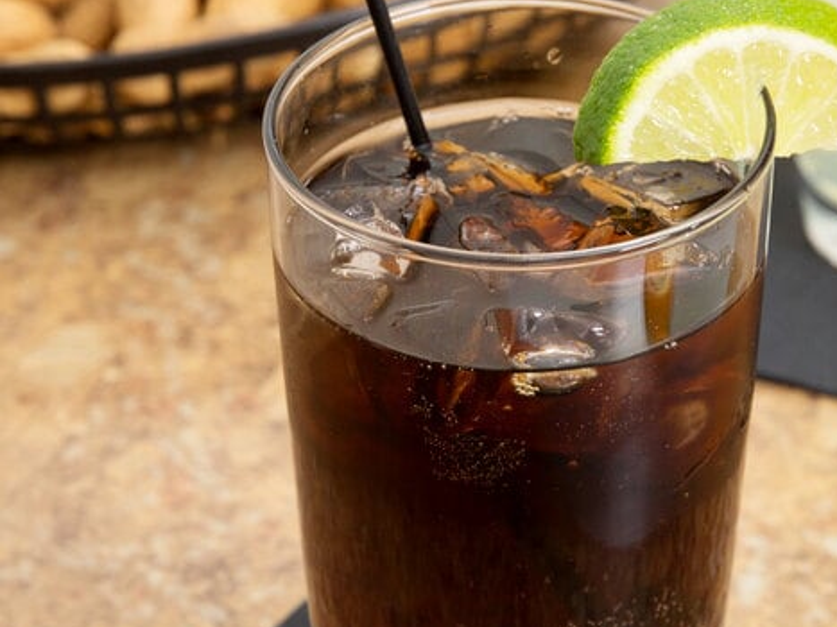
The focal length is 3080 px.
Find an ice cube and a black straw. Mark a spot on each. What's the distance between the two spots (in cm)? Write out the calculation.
Ice cube: pixel (662, 187), depth ≈ 48.0 cm
Black straw: pixel (389, 42), depth ≈ 47.8 cm
Offset in the image plane ≈ 4.8 cm
Depth offset = 48.0 - 47.8 = 0.2 cm
Straight-line distance = √(offset in the image plane² + depth offset²) = √(4.8² + 0.2²) = 4.8 cm
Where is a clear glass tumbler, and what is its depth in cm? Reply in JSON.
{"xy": [508, 488], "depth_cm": 46.8}
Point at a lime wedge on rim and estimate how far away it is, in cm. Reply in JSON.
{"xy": [726, 76], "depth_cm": 47.3}
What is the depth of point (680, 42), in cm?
47.0
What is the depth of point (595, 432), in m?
0.465
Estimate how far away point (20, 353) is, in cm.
67.1
